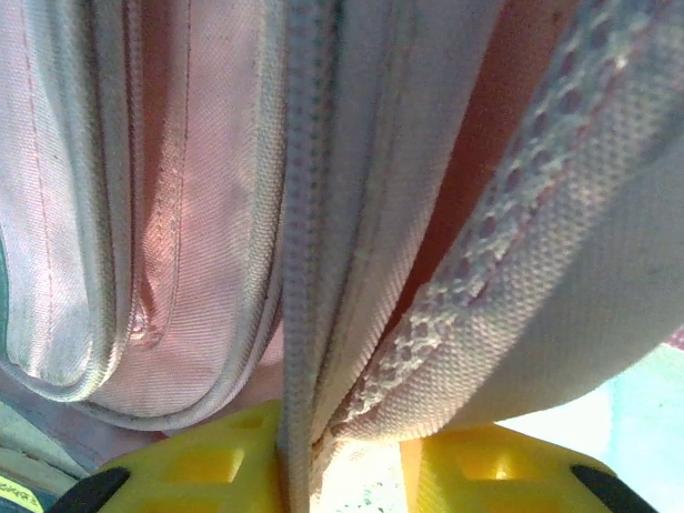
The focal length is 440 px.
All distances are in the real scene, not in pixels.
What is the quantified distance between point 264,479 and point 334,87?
0.058m

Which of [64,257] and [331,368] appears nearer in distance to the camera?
[331,368]

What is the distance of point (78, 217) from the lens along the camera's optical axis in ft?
0.332

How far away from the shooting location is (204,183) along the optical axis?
0.100 meters

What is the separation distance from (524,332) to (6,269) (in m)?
0.136

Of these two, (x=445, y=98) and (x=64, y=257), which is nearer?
(x=445, y=98)

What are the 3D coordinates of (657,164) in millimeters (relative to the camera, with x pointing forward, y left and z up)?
(56, -41, 12)

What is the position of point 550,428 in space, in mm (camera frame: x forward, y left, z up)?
(116, -56, -46)

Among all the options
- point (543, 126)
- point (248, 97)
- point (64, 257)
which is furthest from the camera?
point (64, 257)

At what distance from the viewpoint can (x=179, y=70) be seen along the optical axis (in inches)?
3.66

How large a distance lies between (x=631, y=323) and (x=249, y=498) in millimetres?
64

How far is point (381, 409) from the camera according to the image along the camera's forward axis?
0.242 ft

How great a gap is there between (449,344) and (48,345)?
118 millimetres

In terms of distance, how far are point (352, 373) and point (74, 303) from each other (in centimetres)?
8.2

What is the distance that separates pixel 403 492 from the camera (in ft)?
0.484

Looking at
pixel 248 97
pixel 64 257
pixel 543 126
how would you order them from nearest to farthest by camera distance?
pixel 543 126, pixel 248 97, pixel 64 257

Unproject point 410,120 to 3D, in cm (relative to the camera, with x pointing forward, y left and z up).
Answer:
(6.8, -1.1, 2.1)

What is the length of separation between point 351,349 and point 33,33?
8.7 cm

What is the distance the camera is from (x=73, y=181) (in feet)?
0.319

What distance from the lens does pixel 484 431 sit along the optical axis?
2.88 inches

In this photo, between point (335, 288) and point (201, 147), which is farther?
point (201, 147)

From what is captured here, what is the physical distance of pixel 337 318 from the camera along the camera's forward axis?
72 millimetres

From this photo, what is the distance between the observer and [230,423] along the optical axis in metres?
0.078
